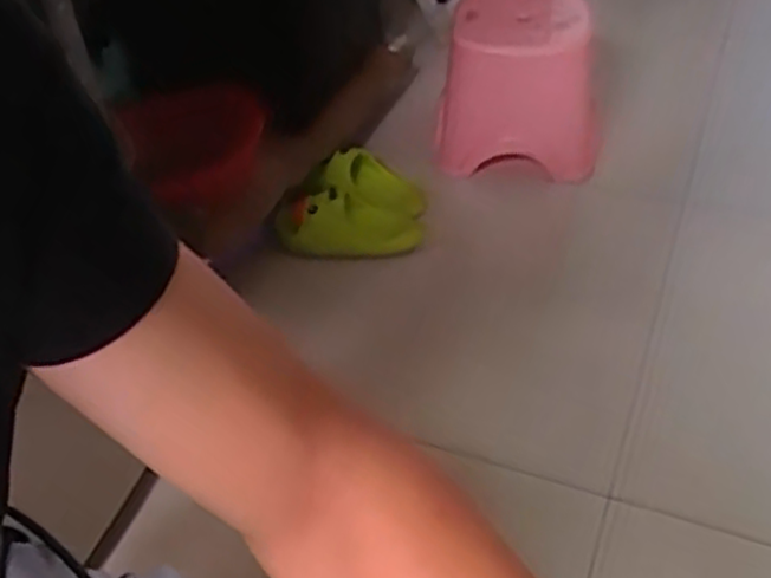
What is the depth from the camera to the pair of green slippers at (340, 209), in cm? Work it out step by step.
Edge pixels: (277, 208), (426, 208)
Physical size across the view ≈ 24.2 cm
Size in the image = 426 - 277 = 149 px
Focal length ≈ 860 px
Distance = focal length · physical size / size in the image = 860 · 24.2 / 149 = 139.7 cm
